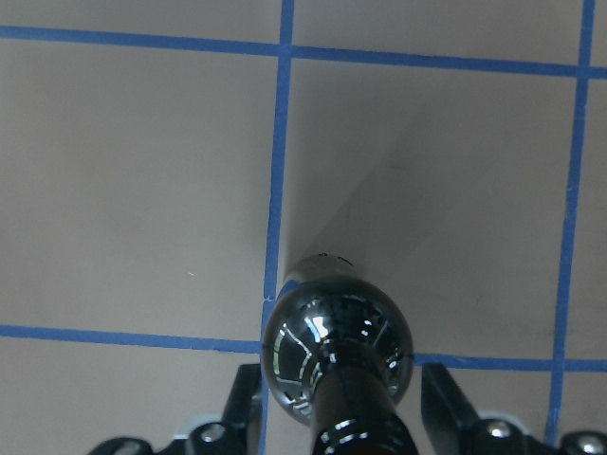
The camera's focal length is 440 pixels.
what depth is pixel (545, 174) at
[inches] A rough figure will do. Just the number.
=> 14
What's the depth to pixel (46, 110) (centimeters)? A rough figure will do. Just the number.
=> 35
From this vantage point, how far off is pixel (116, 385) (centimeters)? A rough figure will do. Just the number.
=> 36
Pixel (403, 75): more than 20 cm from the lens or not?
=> yes
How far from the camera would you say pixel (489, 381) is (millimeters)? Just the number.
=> 364
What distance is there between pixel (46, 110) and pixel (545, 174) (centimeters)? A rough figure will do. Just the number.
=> 40
